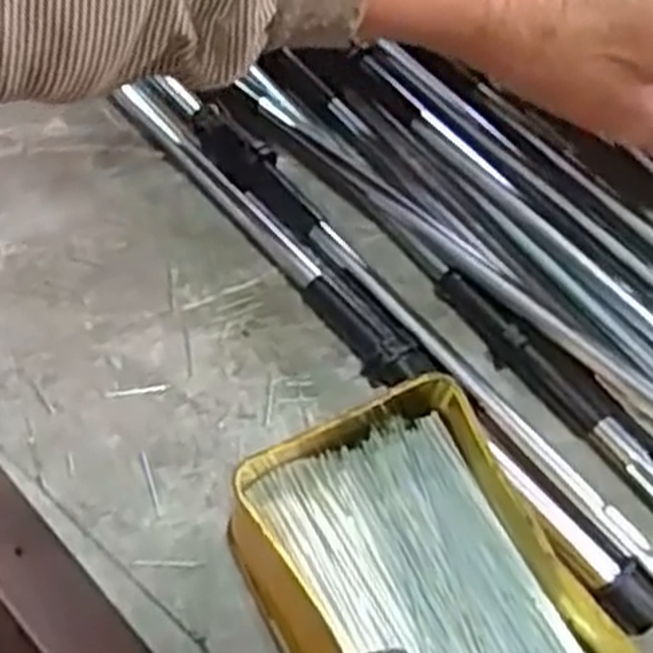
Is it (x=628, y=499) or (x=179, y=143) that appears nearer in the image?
(x=628, y=499)

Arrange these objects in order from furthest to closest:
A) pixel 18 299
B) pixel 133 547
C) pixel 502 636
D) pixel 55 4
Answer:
pixel 18 299, pixel 133 547, pixel 502 636, pixel 55 4

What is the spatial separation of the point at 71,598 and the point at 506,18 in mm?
234

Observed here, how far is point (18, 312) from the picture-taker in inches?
14.61

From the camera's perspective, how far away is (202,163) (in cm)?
39.8

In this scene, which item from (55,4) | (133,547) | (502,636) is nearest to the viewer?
(55,4)

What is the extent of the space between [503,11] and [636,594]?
0.612ft

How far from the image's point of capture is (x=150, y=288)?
37.9 centimetres

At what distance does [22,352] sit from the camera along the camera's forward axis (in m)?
0.36

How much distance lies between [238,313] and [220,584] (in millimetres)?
99

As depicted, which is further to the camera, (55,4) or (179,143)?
(179,143)

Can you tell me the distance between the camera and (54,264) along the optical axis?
15.01 inches

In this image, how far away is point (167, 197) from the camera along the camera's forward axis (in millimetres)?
398

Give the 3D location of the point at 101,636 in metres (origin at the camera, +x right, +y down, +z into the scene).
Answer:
(-0.072, 0.096, 0.318)

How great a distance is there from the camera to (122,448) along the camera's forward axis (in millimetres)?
354

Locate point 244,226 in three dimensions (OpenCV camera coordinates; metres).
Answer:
(-0.034, -0.040, 0.395)

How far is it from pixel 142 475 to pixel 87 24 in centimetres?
15.9

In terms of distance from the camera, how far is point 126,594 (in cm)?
33.2

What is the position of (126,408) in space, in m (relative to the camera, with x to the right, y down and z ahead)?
(-0.073, 0.030, 0.360)

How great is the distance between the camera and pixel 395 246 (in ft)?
1.30

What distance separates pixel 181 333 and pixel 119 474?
0.06 m

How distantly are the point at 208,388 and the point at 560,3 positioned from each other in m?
0.18
